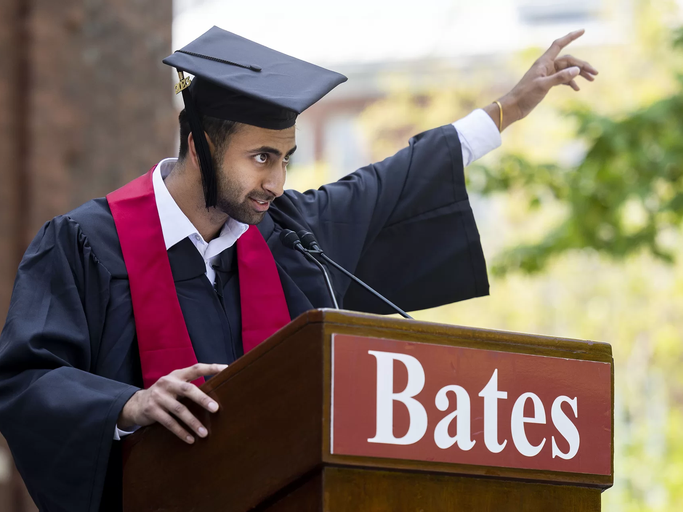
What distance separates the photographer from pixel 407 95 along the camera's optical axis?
110ft

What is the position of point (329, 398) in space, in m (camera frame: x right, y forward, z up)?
(-0.02, 3.29, -0.25)

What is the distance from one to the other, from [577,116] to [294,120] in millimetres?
7612

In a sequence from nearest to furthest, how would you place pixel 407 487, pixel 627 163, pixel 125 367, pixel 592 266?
pixel 407 487, pixel 125 367, pixel 627 163, pixel 592 266

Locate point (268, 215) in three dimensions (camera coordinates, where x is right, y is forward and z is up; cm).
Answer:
(-23, 595, 13)

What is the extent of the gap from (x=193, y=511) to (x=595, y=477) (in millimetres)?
857

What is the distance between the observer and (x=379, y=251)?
20.7 feet

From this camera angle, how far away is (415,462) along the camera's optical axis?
3.47 m

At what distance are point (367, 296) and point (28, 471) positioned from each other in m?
2.05

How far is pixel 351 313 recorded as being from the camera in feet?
11.0

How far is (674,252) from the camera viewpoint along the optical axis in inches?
583

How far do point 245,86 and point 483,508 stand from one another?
1.75 metres

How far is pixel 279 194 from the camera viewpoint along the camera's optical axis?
5273 mm

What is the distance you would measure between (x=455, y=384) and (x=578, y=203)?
9525mm

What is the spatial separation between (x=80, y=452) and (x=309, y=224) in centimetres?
195

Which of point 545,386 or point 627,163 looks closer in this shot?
point 545,386

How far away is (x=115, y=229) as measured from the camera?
525cm

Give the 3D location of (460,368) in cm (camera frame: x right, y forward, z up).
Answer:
(23, 358, -21)

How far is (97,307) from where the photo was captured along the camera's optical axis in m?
4.88

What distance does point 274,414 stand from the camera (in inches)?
138

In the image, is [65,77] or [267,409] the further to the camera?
[65,77]

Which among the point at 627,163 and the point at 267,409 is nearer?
the point at 267,409

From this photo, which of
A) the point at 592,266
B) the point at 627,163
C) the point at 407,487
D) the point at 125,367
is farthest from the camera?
the point at 592,266
